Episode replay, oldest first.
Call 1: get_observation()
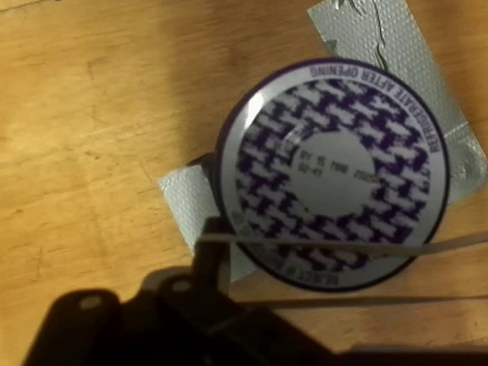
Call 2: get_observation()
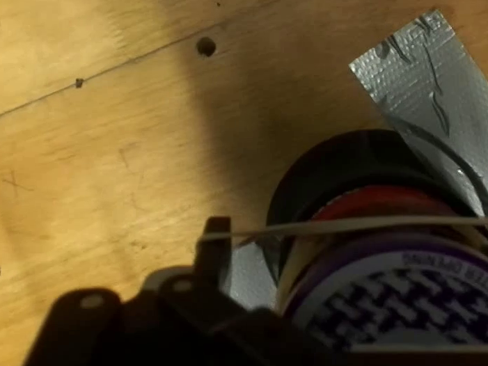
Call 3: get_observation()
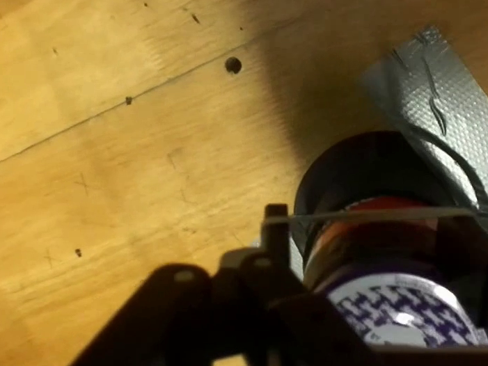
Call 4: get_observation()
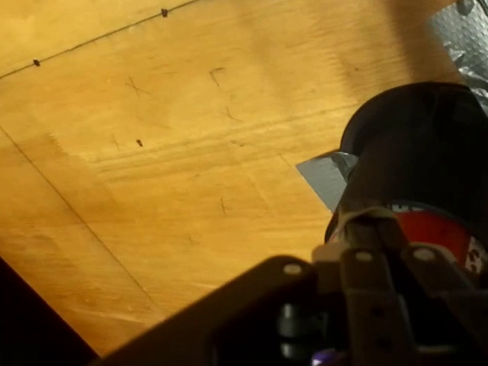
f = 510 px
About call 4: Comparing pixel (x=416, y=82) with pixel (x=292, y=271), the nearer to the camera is pixel (x=292, y=271).
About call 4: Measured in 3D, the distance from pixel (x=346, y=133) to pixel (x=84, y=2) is 16.8 cm.
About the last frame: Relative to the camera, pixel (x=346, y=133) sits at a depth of 27.4 cm.
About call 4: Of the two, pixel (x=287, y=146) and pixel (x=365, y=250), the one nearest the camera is pixel (x=365, y=250).
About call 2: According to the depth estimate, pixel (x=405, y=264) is 11.8 cm from the camera.
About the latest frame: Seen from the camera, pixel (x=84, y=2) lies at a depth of 29.6 cm.
